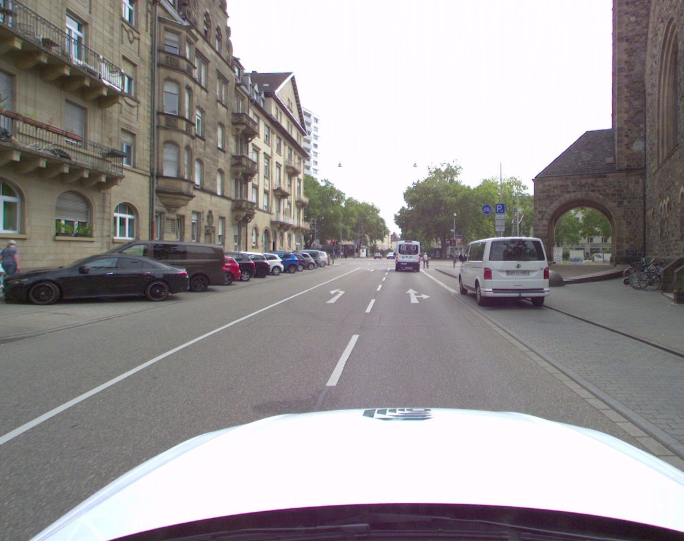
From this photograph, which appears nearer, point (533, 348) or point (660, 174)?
point (533, 348)

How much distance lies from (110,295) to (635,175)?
1166 inches

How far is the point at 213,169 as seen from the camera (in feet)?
106

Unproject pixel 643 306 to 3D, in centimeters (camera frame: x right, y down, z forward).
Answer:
(773, 93, 984)

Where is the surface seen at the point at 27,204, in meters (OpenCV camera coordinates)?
(-11.20, -2.41, 16.51)

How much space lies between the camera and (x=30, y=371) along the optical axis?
631cm

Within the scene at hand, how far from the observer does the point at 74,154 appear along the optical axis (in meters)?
18.5

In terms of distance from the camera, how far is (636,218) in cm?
2528

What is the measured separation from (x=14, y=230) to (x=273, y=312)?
1159 centimetres

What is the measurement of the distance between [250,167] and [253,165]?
0.85 meters

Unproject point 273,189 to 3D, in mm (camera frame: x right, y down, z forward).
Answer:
(-7250, -9062, 47360)

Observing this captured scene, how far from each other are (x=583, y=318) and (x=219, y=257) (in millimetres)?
13190

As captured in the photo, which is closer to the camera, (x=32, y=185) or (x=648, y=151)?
(x=32, y=185)

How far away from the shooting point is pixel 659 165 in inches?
834

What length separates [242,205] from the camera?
35.9 m

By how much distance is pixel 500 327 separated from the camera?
818 cm

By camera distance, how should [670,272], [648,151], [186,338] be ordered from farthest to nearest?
[648,151]
[670,272]
[186,338]

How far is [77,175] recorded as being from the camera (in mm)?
17787

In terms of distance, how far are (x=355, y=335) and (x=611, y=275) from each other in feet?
59.4

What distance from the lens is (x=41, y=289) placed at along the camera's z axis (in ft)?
41.2

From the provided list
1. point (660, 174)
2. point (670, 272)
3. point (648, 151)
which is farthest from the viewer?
point (648, 151)

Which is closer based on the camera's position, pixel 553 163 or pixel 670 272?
pixel 670 272

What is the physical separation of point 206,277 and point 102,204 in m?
7.19
